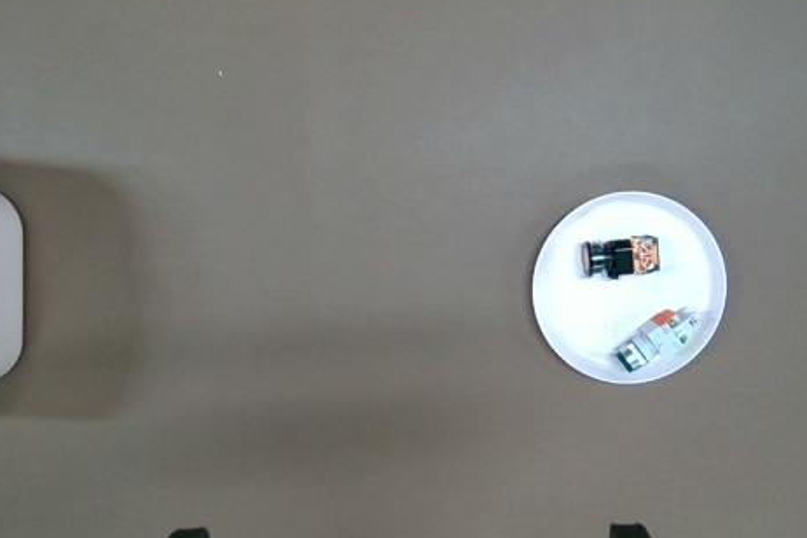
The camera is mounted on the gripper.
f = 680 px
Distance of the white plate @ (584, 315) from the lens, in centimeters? 66.0 cm
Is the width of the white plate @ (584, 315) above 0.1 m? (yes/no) yes
